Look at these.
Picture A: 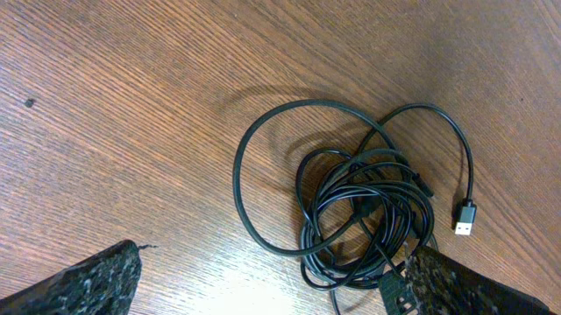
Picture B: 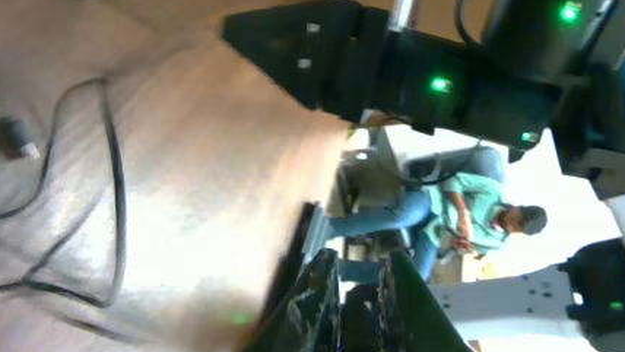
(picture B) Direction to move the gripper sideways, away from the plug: right.
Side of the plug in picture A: right.
